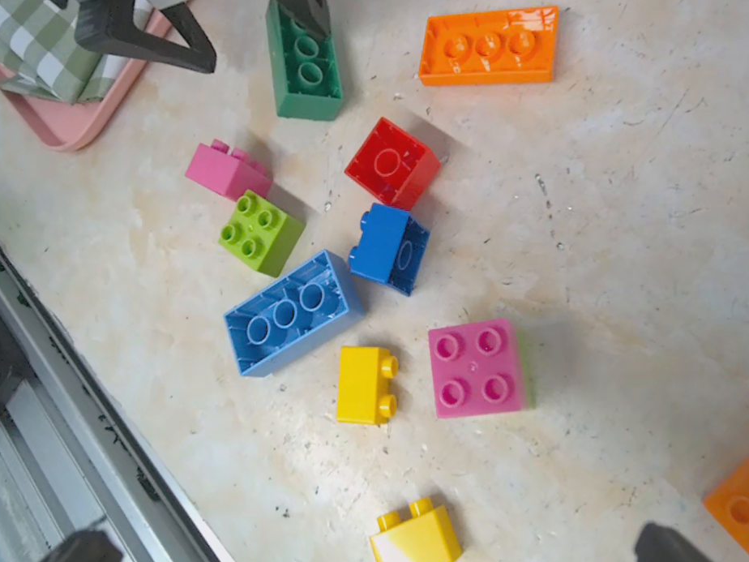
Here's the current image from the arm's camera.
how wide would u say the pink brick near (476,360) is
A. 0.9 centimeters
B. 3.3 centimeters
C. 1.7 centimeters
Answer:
B
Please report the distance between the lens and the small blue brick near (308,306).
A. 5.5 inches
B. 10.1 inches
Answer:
B
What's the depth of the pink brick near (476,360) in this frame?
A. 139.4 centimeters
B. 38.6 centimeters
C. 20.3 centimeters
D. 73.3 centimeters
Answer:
C
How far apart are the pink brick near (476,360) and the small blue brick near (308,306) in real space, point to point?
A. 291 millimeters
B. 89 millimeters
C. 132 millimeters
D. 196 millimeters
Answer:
B
